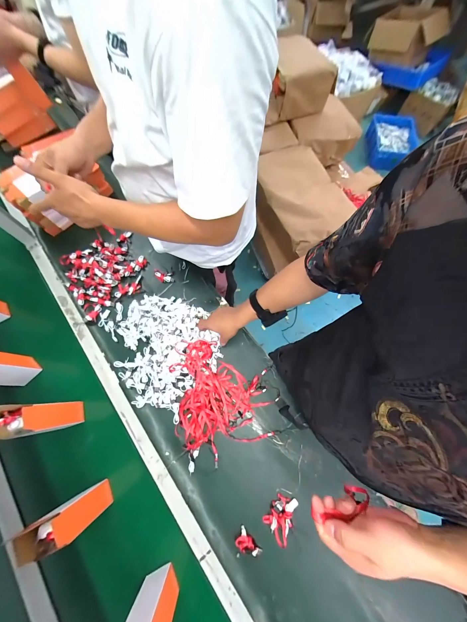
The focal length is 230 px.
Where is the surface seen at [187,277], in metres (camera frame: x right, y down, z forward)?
(-0.161, -0.118, 0.797)

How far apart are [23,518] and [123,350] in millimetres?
438

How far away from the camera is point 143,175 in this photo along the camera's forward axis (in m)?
0.449

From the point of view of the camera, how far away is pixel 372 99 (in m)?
1.598

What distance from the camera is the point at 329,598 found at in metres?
0.529

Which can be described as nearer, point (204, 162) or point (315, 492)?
point (204, 162)

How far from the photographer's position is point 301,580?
53.5cm

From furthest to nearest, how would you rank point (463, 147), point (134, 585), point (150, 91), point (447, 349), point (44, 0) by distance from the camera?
1. point (44, 0)
2. point (134, 585)
3. point (150, 91)
4. point (447, 349)
5. point (463, 147)

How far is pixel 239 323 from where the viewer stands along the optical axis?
0.580 meters

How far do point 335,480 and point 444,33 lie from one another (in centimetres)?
251.4

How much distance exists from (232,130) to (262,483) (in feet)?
2.478

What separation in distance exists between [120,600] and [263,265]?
133.8cm

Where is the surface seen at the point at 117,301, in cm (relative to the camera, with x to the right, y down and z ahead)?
(-38.8, -3.2, 75.7)

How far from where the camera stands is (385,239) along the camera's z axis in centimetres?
22.9

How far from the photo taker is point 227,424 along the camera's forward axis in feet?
2.083

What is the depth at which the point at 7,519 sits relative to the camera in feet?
1.766

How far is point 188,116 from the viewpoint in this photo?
0.284 meters

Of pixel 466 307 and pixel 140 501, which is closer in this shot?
pixel 466 307

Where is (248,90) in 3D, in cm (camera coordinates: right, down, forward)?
(1.7, -24.5, 25.0)

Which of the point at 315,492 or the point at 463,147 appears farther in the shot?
the point at 315,492

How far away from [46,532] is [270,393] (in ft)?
1.788

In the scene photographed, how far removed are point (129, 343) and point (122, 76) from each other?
1.974 ft

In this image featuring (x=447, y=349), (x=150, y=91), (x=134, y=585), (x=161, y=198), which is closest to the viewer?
(x=447, y=349)
